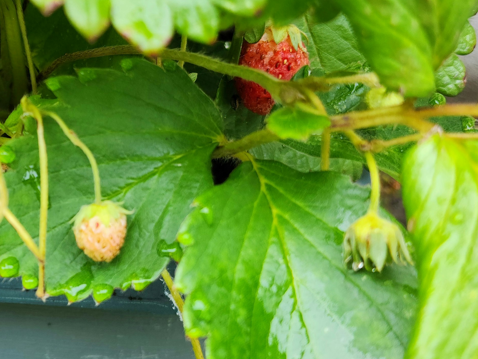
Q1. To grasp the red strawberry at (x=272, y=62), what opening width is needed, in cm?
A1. Maybe 1.3 cm.

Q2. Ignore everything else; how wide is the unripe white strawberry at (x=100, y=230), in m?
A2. Best guess: 0.010 m.

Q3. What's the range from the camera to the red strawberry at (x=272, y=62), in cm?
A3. Maybe 17.4 cm.

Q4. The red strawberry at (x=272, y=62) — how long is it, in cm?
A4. I'd guess 2.1 cm.

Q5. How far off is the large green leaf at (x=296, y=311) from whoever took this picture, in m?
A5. Somewhere near 0.138 m.

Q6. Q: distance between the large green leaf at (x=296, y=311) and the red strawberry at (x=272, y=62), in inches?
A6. It's about 2.5 in.

